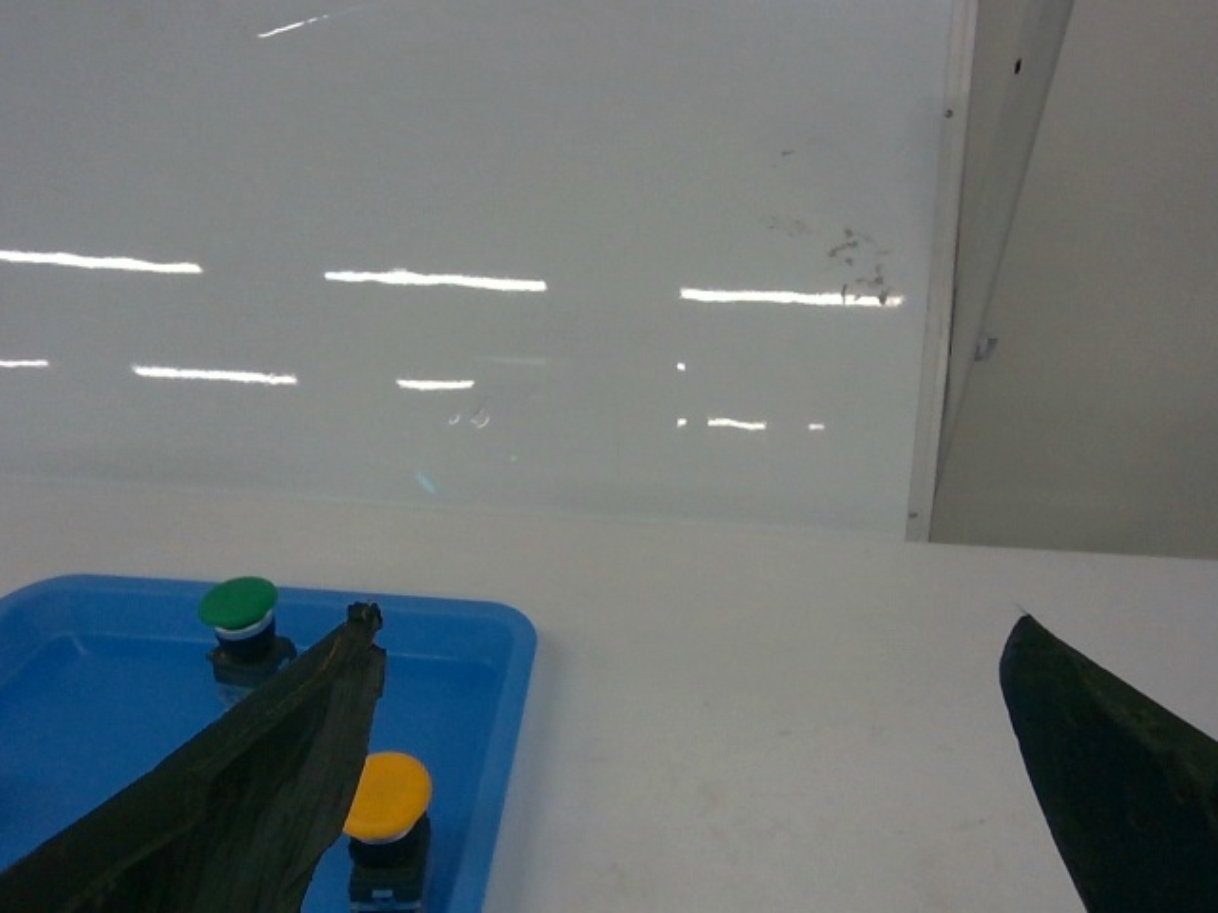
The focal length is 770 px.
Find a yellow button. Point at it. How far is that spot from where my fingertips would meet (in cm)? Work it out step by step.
Where the fingertips would meet: at (692, 649), depth ≈ 10.1 cm
Yellow button: at (391, 799), depth ≈ 30.0 cm
Forward = object depth - fingertip depth = 30.0 - 10.1 = 19.9 cm
Right of the fingertips ≈ -10.1 cm
Down from the fingertips ≈ 10.5 cm
Total distance = sqrt(forward^2 + right^2 + down^2) = sqrt(19.9^2 + (-10.1)^2 + 10.5^2) = 24.7 cm
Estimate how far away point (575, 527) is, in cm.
60.6
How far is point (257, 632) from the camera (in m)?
0.393
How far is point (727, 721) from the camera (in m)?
0.442
